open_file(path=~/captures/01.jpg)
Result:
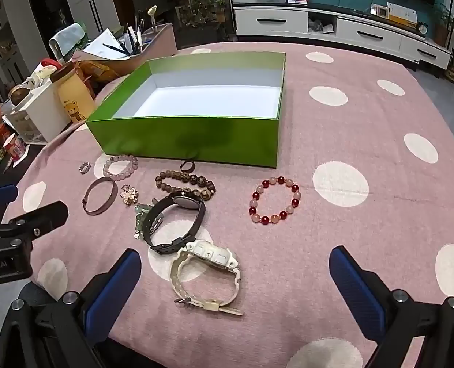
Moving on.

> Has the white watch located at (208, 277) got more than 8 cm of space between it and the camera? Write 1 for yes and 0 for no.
1
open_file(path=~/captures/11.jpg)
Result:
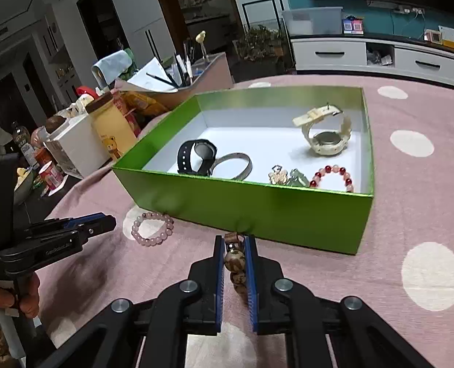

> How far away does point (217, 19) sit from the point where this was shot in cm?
298.1 cm
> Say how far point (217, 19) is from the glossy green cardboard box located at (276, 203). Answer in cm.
391.9 cm
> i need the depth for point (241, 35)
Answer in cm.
189.0 cm
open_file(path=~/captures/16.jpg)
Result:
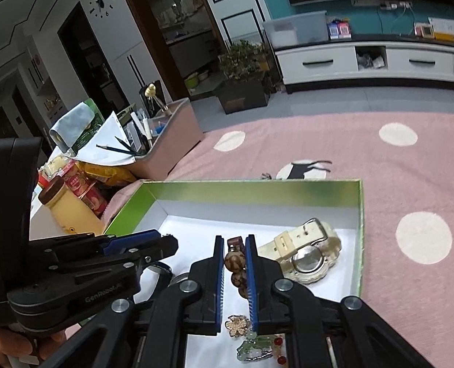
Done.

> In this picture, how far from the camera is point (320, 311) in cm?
5.8 cm
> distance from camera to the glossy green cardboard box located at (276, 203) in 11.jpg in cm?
16.2 cm
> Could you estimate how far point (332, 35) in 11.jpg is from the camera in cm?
129.9 cm
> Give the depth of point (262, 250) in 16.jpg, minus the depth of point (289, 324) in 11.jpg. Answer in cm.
12.3 cm
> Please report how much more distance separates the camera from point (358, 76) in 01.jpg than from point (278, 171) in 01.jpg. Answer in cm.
13.4 cm
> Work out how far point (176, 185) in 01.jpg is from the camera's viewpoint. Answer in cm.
27.7 cm
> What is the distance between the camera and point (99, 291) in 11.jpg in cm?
20.7 cm
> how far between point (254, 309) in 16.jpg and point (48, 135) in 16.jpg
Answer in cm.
496.6 cm
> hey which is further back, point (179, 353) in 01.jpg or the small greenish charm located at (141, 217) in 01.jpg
the small greenish charm located at (141, 217) in 01.jpg
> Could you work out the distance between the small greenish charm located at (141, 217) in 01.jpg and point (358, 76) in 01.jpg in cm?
50.8 cm
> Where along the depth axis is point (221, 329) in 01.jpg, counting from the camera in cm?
17.1 cm
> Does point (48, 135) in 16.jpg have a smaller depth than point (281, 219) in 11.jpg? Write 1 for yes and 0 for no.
0
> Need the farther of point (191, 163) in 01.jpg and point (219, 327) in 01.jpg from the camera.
point (191, 163) in 01.jpg
